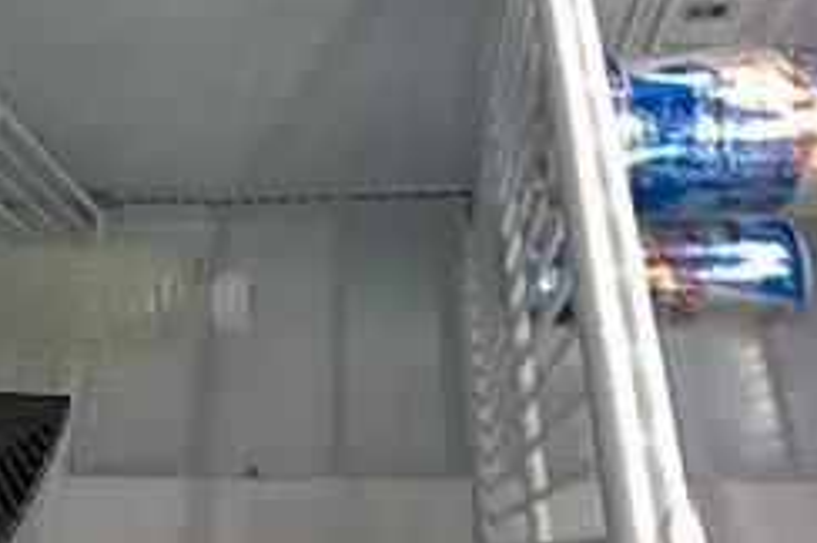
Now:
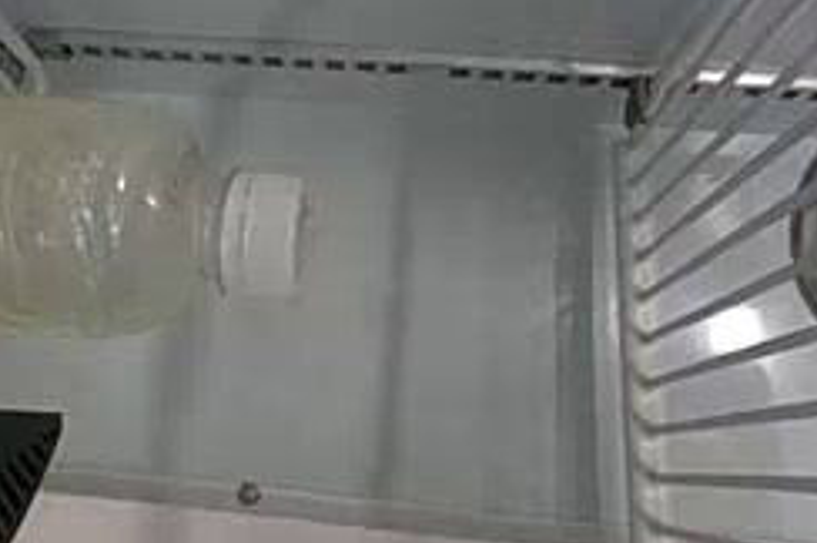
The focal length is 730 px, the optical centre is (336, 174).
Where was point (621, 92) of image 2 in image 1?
[464, 199]
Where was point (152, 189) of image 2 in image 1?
[180, 285]
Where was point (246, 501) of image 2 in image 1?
[250, 476]
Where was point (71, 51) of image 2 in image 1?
[121, 203]
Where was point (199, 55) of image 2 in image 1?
[200, 199]
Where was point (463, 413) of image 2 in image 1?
[382, 410]
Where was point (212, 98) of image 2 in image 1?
[212, 225]
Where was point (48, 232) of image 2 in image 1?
[136, 308]
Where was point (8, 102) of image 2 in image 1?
[112, 251]
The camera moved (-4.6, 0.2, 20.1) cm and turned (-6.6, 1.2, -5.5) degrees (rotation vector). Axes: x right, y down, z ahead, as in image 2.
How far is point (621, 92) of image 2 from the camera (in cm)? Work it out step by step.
Match in image 1: (464, 199)
Lens distortion: small
Without the rotation = (464, 199) rotated by (6.6, -1.2, 5.5) degrees = (450, 126)
Shift in x = 450 - 621 = -171 px
Pixels from centre = 450 - 336 = 114 px
Depth = (focal length * move right - pixels from centre * move ahead) / shift = (730 * (-4.6) - 114 * 20.1) / (-171) = (-3358 - 2291.4) / (-171) = -5649.4 / (-171) = 33.0 cm
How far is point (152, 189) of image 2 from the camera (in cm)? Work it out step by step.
Match in image 1: (180, 285)
Lens distortion: small
Without the rotation = (180, 285) rotated by (6.6, -1.2, 5.5) degrees = (160, 184)
Shift in x = 160 - 152 = 8 px, too small to triangulate
Depth by eye: about 16.5 cm
